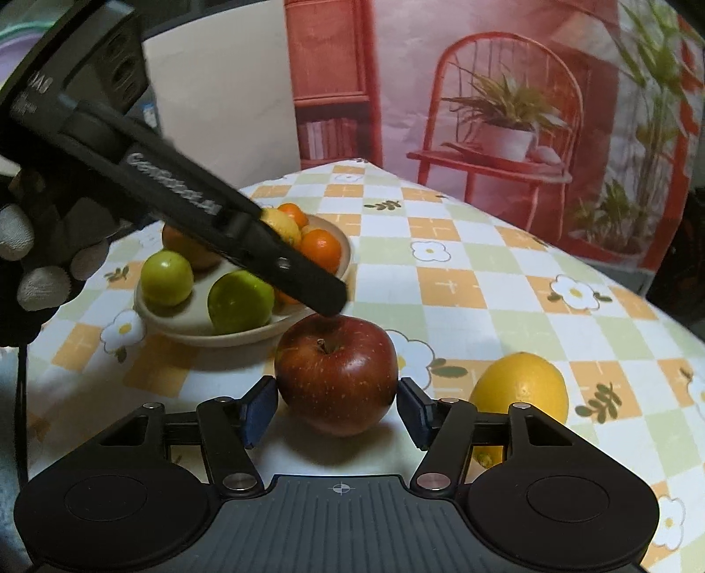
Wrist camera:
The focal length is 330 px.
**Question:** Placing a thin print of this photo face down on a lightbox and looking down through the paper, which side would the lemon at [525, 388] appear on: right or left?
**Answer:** left

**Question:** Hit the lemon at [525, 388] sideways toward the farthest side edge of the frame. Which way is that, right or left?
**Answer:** left

